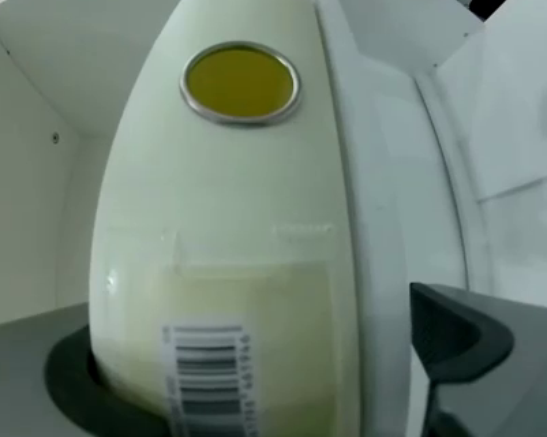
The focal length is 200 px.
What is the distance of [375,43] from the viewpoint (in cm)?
35.6

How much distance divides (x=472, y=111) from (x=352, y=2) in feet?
1.276

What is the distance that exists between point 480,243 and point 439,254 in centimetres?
14.1

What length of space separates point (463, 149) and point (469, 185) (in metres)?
0.093

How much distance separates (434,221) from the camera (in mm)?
341

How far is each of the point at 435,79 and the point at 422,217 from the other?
440mm

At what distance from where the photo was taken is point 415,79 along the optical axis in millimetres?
421

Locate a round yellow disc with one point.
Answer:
(240,85)

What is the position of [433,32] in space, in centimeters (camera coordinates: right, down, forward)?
(38.3, -44.1, 28.5)

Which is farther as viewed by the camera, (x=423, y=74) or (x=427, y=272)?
(x=423, y=74)

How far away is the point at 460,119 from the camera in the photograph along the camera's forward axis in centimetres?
36.1

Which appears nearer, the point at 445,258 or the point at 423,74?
the point at 445,258

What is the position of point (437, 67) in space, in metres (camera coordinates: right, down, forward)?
(0.467, -0.421, 0.383)

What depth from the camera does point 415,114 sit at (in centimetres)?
39.1

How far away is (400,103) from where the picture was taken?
39.0 centimetres

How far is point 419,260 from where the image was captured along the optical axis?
318mm

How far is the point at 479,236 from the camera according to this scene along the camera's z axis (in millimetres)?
341
